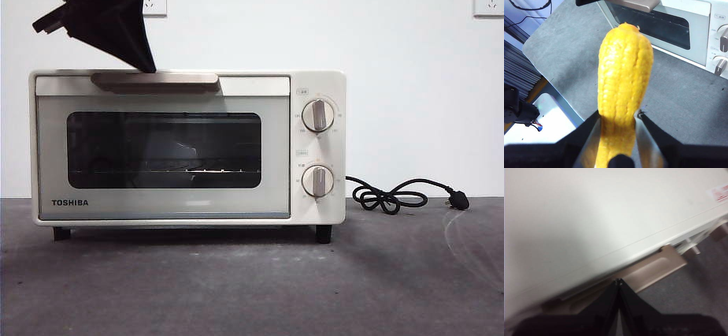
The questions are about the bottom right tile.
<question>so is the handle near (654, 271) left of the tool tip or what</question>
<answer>no</answer>
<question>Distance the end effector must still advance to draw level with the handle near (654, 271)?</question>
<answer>32 millimetres in the pointing direction.</answer>
